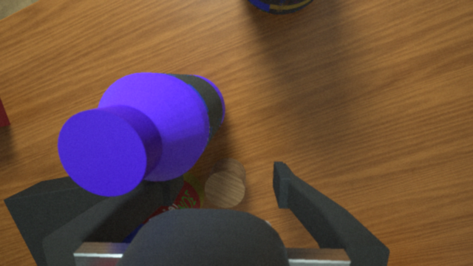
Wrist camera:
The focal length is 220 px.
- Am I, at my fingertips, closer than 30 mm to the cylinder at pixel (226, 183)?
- Yes
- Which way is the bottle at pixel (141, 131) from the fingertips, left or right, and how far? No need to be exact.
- 22 mm to the left
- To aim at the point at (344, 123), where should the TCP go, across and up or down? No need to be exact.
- 92 mm to the right, 31 mm up
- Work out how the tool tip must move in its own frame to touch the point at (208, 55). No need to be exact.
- 17 mm to the left, 84 mm up, 32 mm forward
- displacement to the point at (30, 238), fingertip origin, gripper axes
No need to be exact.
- 168 mm to the left, 64 mm down, 5 mm forward
